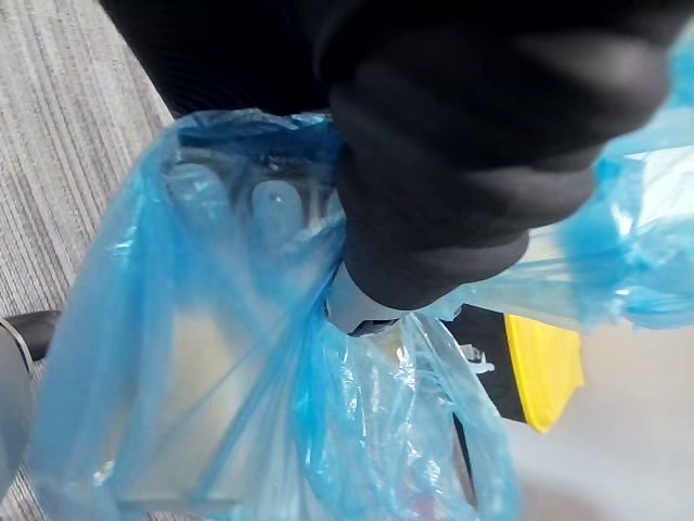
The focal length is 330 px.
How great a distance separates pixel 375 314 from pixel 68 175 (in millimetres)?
611

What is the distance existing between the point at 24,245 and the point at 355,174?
0.600 m

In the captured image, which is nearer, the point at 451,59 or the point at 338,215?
the point at 451,59

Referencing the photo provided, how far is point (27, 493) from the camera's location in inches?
16.58

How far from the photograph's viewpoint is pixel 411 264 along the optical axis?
2.72 inches

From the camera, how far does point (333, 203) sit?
0.316 ft

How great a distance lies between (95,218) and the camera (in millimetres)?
509

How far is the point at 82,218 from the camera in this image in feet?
1.635

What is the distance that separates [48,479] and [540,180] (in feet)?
0.787

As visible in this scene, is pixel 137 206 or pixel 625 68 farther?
pixel 137 206

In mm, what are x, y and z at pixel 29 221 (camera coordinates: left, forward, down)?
(454, 456, -68)

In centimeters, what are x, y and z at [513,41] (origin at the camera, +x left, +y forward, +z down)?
(-1.6, 3.4, -2.4)

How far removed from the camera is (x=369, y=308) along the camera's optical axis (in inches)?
3.44

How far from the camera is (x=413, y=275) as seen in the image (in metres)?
0.072

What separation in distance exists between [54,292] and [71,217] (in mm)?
112

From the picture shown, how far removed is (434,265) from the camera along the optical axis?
0.066 m

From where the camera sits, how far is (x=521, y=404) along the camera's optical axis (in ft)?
2.213

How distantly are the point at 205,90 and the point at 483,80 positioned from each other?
0.062 metres

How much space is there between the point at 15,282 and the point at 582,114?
0.631 metres

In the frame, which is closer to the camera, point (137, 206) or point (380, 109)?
point (380, 109)

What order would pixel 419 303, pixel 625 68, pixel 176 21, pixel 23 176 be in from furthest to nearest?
pixel 23 176
pixel 419 303
pixel 176 21
pixel 625 68

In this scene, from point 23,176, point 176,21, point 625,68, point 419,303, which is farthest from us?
point 23,176

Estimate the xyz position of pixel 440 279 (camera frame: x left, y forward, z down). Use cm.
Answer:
(-1.9, 7.1, 0.2)
